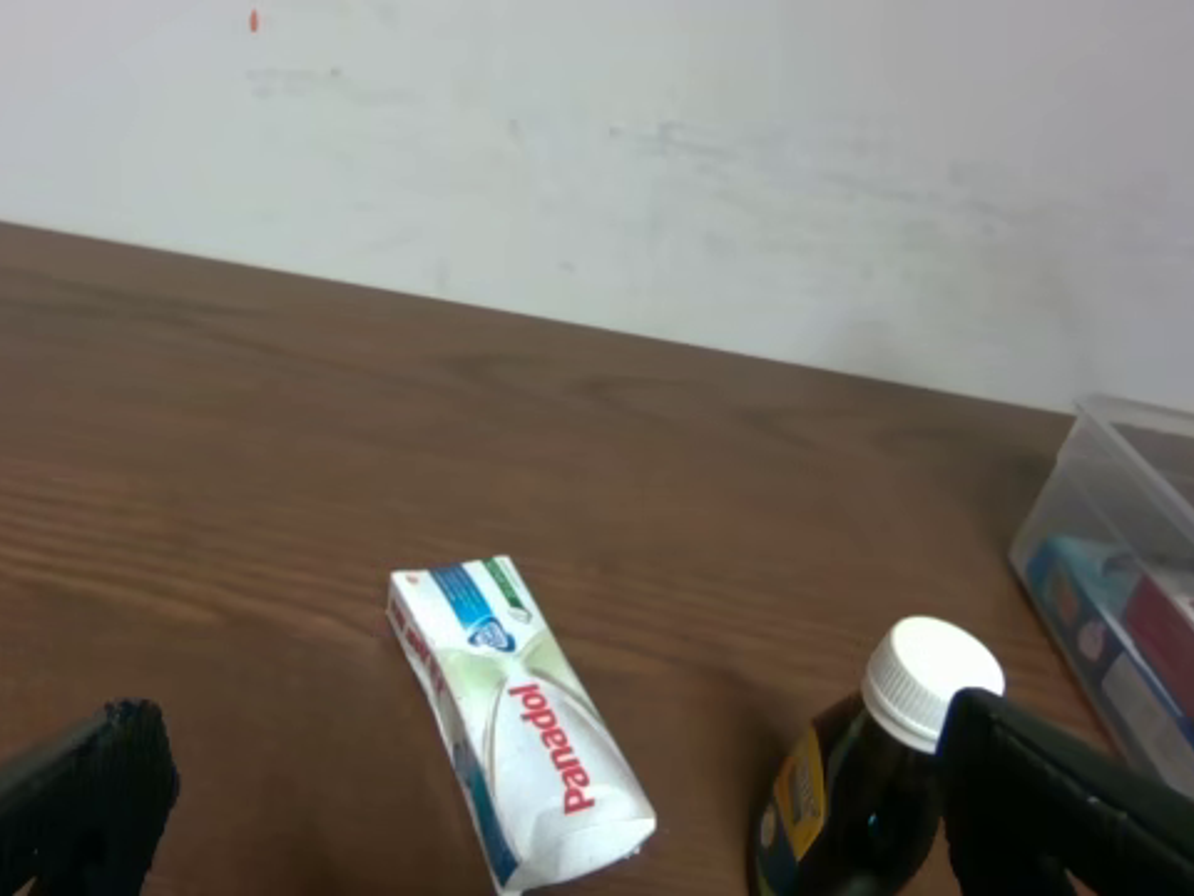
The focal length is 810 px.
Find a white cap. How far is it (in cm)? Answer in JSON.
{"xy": [931, 660], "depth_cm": 20.7}
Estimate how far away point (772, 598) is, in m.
0.39
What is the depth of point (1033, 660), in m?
0.39
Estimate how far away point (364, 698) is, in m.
0.30
